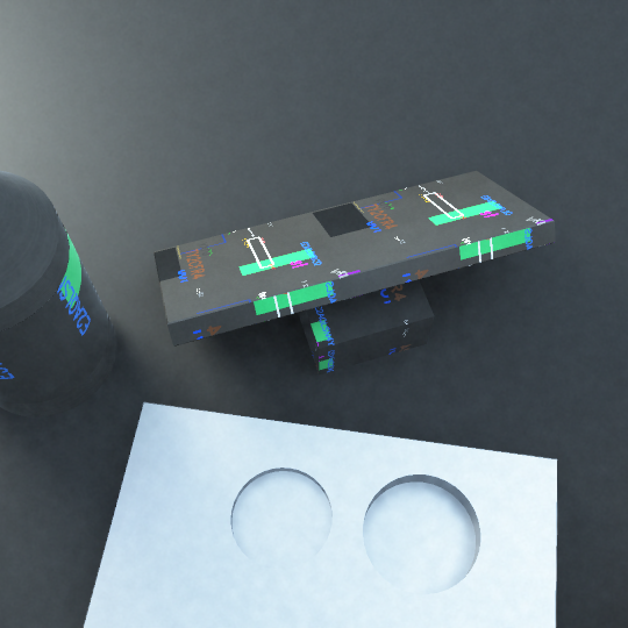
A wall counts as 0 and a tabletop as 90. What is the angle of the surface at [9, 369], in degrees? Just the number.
0
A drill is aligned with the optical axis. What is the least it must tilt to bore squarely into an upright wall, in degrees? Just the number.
63
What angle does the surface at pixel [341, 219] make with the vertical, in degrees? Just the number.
54
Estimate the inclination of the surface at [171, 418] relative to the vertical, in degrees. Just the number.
90
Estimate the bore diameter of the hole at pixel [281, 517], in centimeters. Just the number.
3.7
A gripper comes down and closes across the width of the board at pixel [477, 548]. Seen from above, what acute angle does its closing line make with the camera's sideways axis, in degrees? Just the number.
81
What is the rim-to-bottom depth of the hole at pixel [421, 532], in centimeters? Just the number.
1.0
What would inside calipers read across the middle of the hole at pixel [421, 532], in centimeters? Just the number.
4.3
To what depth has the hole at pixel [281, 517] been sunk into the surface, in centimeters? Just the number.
0.4
